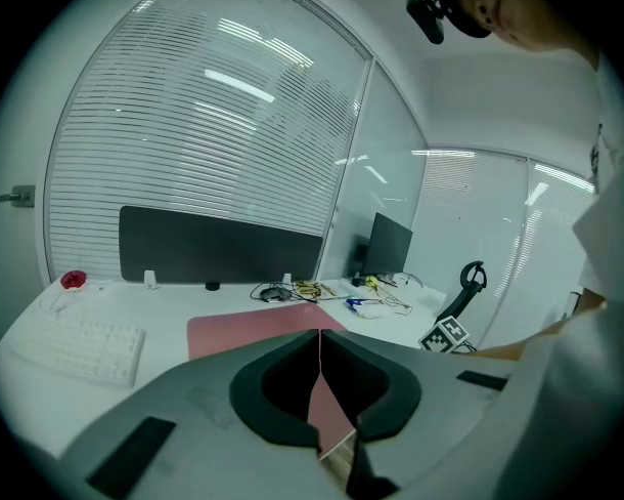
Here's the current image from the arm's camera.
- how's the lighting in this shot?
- bright indoor lighting with a greenish tint
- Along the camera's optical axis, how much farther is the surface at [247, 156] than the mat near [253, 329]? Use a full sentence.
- Relative to the mat near [253, 329], the surface at [247, 156] is further back by 12.1 cm.
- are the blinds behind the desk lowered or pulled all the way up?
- the blinds are lowered.
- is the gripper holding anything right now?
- no, it doesn't look like the gripper is holding anything.
